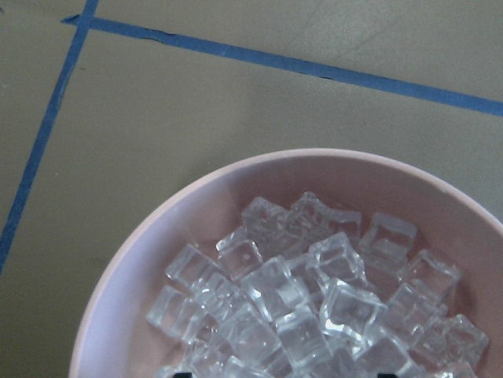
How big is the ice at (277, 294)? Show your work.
Actual span: about 2.6 cm
Edge pixels: (259, 268), (290, 311)
Apparent span = sqrt((290 - 259)^2 + (311 - 268)^2) = 53 px
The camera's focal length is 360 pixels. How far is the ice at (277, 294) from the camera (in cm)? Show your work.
Depth = focal length * actual span / apparent span = 360 * 2.6 / 53 = 17.7 cm
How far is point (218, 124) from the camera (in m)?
0.26
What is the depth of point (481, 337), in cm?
18.1
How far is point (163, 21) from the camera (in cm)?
27.8
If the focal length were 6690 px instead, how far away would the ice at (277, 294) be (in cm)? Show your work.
Depth = focal length * actual span / apparent span = 6690 * 2.6 / 53 = 328.2 cm
